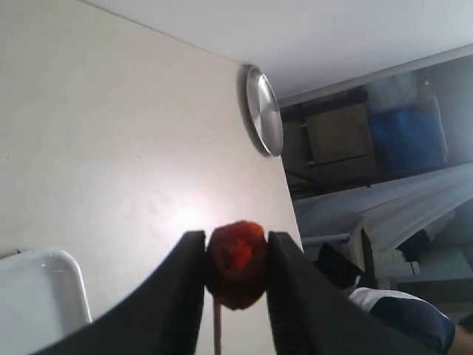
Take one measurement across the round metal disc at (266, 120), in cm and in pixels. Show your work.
Physical span ~ 20.5 cm
Opposite edges: (253, 67), (275, 155)
Span in pixels = sqrt((275 - 253)**2 + (155 - 67)**2) = 91 px
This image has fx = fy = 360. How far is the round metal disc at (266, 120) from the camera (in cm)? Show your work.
Depth = focal length * physical span / span in pixels = 360 * 20.5 / 91 = 81.1 cm
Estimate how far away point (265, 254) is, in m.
0.11
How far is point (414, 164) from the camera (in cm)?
339.9
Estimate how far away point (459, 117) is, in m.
3.28
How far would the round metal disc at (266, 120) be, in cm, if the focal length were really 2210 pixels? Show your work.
Depth = focal length * physical span / span in pixels = 2210 * 20.5 / 91 = 497.9 cm
